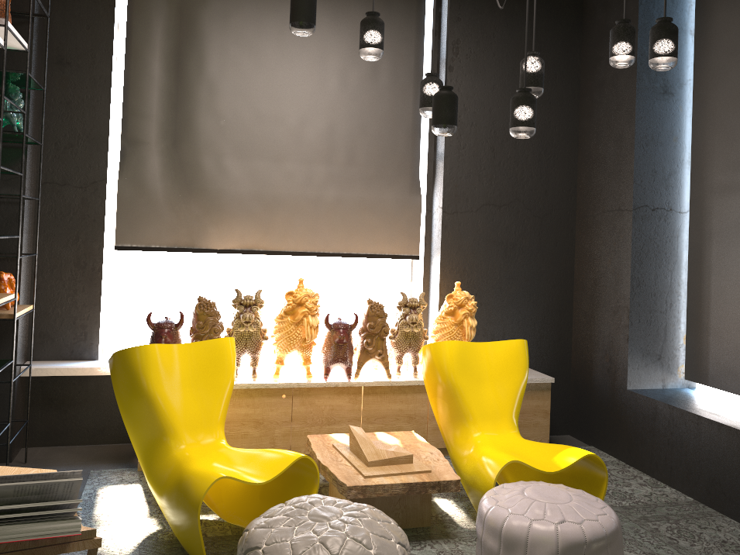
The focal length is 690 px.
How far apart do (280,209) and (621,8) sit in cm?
281

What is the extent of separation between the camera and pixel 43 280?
4.50 m

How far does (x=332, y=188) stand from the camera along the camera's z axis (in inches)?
196

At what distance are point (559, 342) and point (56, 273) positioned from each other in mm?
3644

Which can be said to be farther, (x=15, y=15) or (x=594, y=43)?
(x=594, y=43)

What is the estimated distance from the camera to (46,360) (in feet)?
14.9

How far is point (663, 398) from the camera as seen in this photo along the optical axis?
4460mm

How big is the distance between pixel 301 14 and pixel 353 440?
216cm

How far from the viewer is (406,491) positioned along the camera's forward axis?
333cm

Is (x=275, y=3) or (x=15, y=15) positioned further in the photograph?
(x=275, y=3)

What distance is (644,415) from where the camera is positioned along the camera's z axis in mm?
4534

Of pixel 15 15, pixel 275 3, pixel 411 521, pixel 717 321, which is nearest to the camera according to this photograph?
pixel 411 521

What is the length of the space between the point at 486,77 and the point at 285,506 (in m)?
3.46

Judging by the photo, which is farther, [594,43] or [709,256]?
[594,43]

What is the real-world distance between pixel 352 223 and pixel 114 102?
1896mm

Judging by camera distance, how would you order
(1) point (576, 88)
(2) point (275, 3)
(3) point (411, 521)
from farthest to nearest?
1. (1) point (576, 88)
2. (2) point (275, 3)
3. (3) point (411, 521)

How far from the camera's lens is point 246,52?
4.74m

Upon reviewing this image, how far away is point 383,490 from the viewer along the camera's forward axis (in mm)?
3293

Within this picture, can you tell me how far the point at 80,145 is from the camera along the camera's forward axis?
450 cm

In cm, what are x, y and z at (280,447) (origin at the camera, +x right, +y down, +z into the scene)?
(-56, 106, 438)

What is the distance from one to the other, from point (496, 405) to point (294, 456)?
1279mm

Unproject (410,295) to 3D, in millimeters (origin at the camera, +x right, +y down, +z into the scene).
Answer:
(321, 142, 5493)

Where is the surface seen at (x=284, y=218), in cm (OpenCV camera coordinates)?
(-61, -42, 490)
